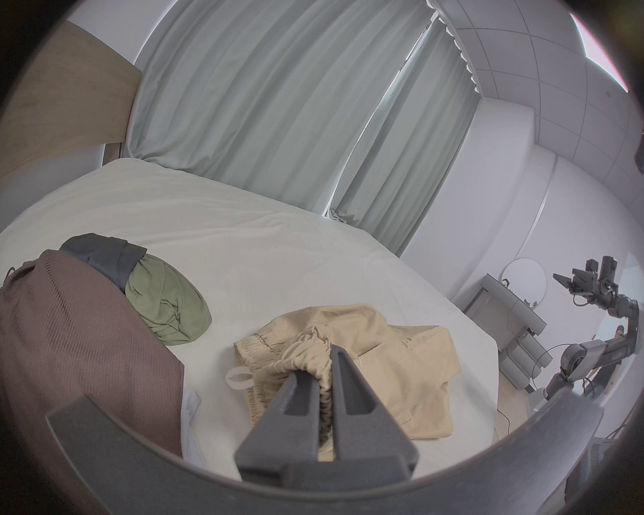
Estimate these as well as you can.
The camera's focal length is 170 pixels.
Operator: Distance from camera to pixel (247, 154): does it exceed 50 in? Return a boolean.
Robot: false
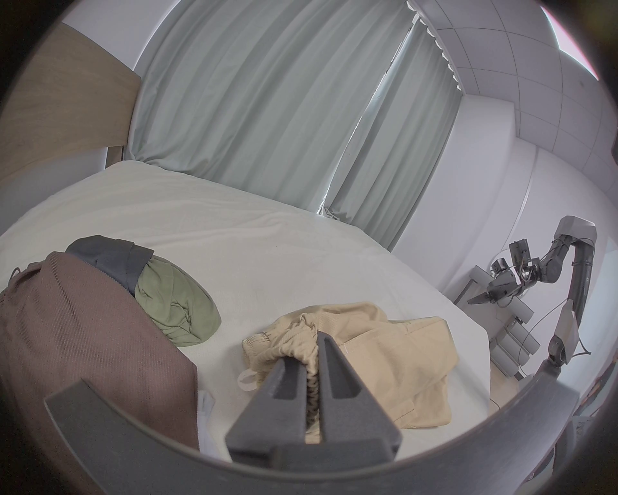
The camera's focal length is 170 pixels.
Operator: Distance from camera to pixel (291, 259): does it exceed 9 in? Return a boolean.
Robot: true
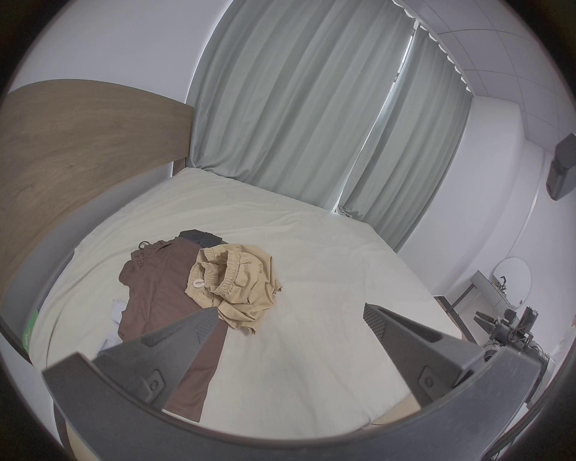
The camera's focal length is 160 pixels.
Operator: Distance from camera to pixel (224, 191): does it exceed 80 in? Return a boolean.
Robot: false
